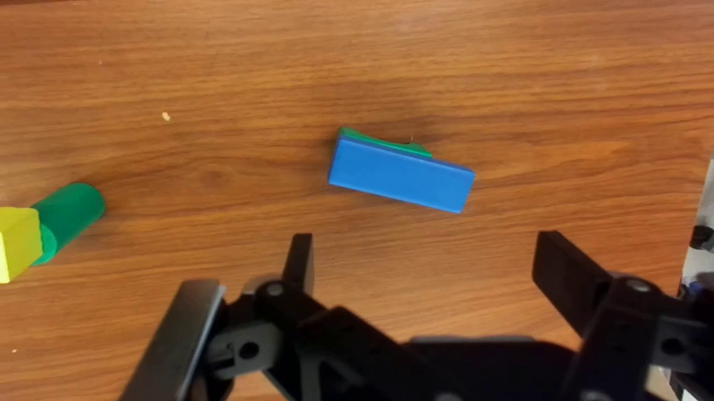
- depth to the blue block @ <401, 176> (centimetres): 25
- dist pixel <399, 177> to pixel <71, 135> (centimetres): 21
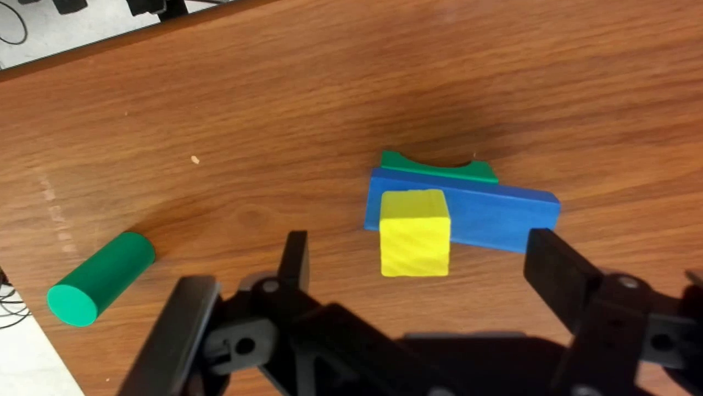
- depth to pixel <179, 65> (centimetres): 22
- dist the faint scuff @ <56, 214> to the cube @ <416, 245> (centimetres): 25
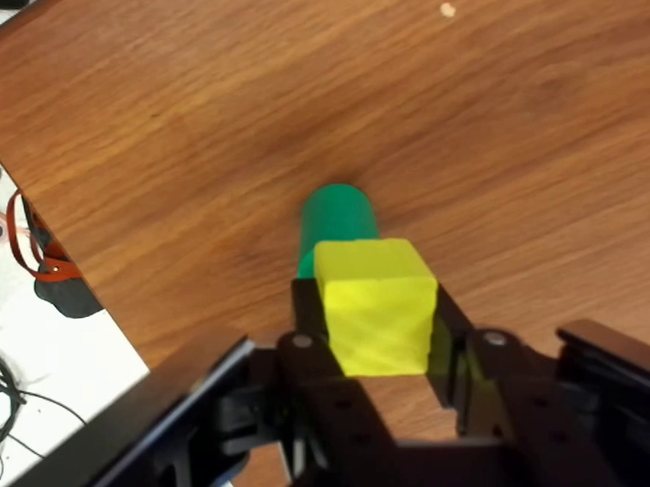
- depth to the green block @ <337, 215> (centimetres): 21
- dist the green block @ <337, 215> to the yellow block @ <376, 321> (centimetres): 7
